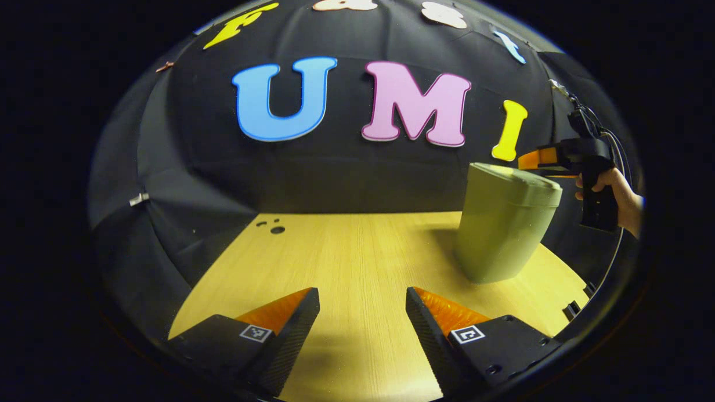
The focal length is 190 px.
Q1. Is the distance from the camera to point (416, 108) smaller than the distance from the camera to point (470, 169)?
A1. no

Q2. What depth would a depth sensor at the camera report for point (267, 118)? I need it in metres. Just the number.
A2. 0.465

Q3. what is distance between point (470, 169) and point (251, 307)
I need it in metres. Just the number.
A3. 0.606

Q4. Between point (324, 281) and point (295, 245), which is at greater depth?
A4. point (295, 245)

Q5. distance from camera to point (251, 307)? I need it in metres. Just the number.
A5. 0.276

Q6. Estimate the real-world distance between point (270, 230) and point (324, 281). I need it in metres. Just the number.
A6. 0.327

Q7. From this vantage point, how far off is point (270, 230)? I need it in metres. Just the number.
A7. 0.598

